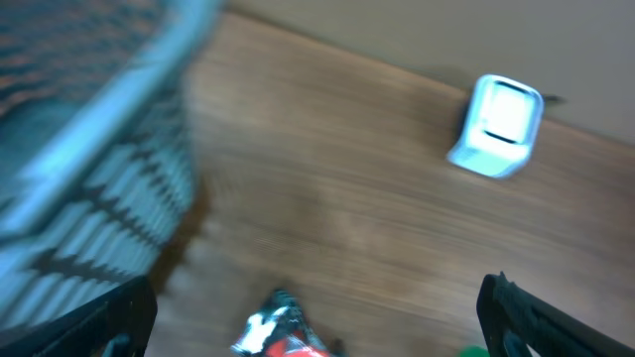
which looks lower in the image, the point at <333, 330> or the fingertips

the point at <333, 330>

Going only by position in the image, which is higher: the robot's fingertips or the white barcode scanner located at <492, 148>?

the white barcode scanner located at <492, 148>

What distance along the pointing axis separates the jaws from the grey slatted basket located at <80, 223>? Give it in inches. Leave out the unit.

2.6

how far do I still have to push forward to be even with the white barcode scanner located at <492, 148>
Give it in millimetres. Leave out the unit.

351

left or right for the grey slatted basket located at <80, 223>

left

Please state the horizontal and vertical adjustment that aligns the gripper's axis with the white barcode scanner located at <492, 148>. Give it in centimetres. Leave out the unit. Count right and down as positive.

24.4, 8.6

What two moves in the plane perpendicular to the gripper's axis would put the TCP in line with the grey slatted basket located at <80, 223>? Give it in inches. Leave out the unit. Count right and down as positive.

-4.8, 0.8

